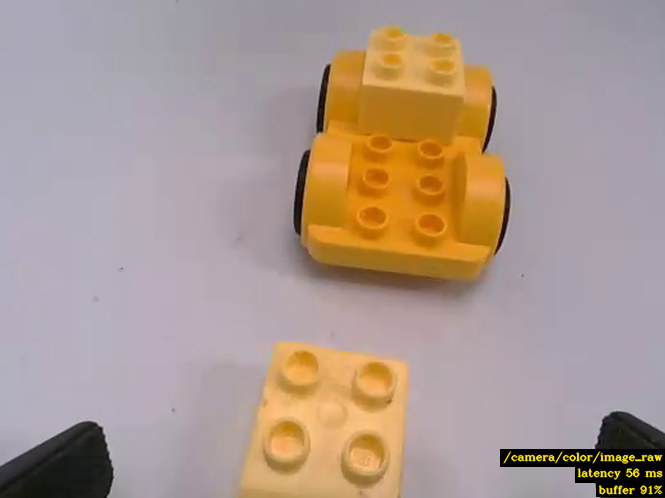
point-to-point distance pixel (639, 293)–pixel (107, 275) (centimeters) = 16.4
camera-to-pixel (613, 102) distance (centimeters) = 22.4
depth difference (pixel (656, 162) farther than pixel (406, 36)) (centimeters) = 3.2
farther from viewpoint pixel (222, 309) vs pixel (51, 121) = pixel (51, 121)
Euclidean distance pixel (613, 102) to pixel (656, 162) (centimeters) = 4.1
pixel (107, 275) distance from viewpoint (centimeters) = 14.8
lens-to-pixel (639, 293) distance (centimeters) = 15.5
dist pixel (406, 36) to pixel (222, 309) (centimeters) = 10.6
